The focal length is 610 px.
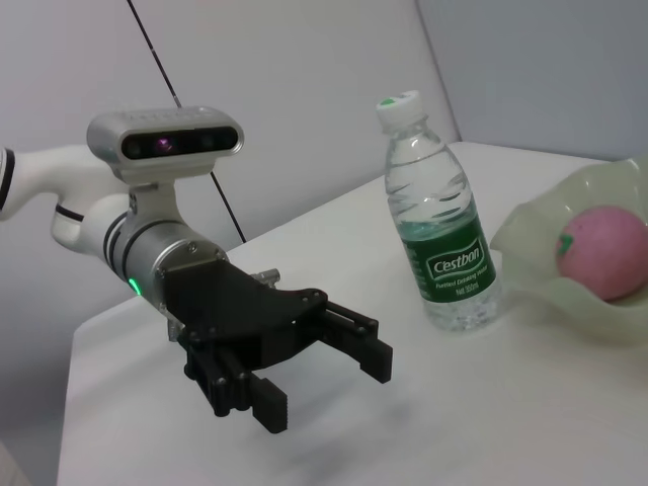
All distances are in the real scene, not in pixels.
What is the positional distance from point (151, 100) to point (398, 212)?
1.536 feet

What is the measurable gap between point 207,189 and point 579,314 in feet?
1.879

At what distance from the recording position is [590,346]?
1.310ft

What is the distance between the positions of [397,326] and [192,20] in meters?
0.497

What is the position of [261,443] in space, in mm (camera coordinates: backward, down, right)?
(-433, 140, -49)

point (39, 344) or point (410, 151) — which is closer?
point (410, 151)

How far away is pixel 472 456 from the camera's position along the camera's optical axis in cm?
35.2

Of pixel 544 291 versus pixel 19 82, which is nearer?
pixel 544 291

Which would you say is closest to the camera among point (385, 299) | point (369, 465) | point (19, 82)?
point (369, 465)

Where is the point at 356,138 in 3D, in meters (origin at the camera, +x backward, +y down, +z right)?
(-0.881, -0.153, 0.037)

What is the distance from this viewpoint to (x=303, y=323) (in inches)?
13.75

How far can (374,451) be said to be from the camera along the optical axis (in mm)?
385

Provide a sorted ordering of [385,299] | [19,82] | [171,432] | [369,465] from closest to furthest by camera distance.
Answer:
[369,465]
[171,432]
[385,299]
[19,82]

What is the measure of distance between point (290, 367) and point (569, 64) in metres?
0.424

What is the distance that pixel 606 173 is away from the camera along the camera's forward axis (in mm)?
497

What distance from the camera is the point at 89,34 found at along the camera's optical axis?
745mm

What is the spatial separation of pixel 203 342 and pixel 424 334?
211 millimetres

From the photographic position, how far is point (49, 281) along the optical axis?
78.9 centimetres

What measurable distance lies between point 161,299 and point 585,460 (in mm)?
256

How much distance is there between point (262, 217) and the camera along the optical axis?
882 mm

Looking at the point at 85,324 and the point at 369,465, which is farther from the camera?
the point at 85,324

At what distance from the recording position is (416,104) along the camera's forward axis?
41.2 centimetres

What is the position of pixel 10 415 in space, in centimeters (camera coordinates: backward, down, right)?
(-81.3, 22.5, -42.1)
